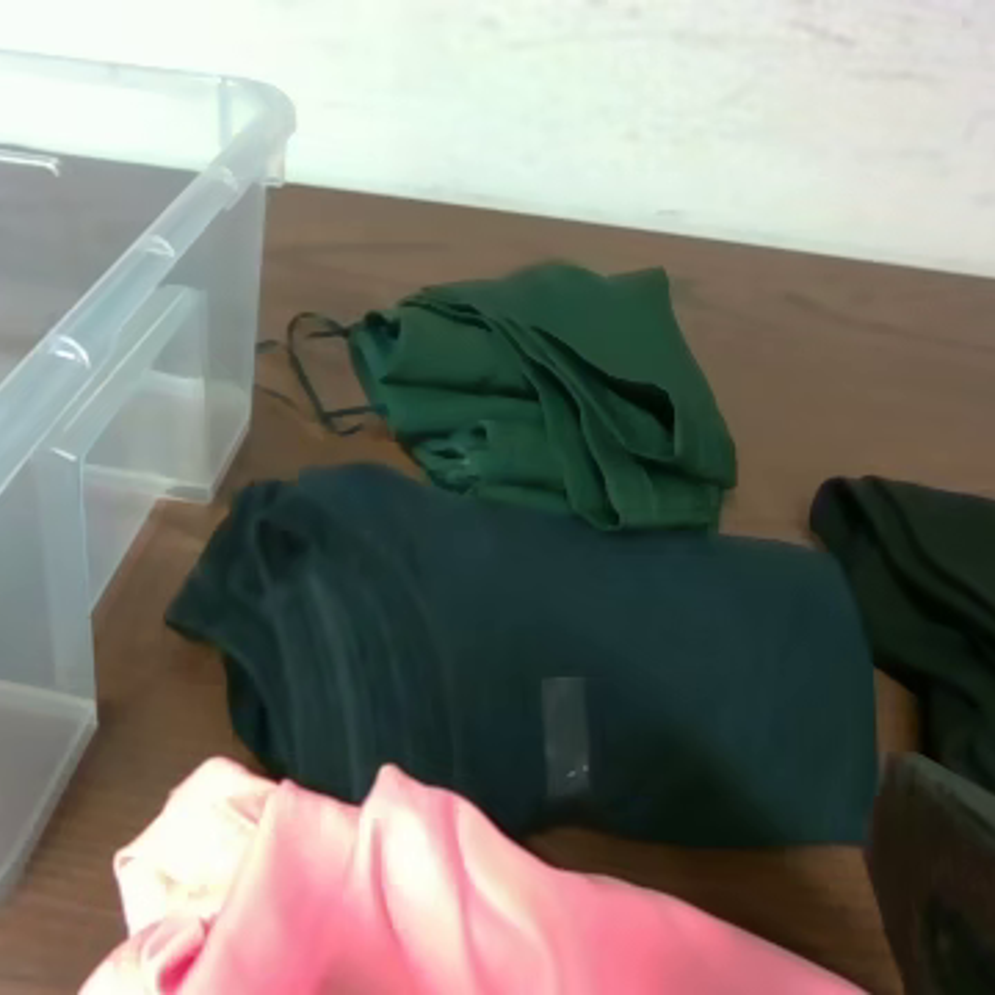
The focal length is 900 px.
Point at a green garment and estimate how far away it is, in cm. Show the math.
Pixel: (532, 382)
Endpoints: (368, 396), (711, 396)
Size in the image = 711 − 368 = 343 px
Real size ≈ 13.6 cm
Depth = focal length × real size / size in the image = 900 × 13.6 / 343 = 35.7 cm
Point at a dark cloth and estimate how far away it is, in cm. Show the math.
Pixel: (606, 678)
Endpoints: (176, 600), (874, 731)
Size in the image = √((874 − 176)² + (731 − 600)²) = 710 px
Real size ≈ 21.7 cm
Depth = focal length × real size / size in the image = 900 × 21.7 / 710 = 27.5 cm
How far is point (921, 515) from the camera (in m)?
0.32
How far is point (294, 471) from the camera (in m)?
0.37
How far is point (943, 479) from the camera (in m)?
0.41
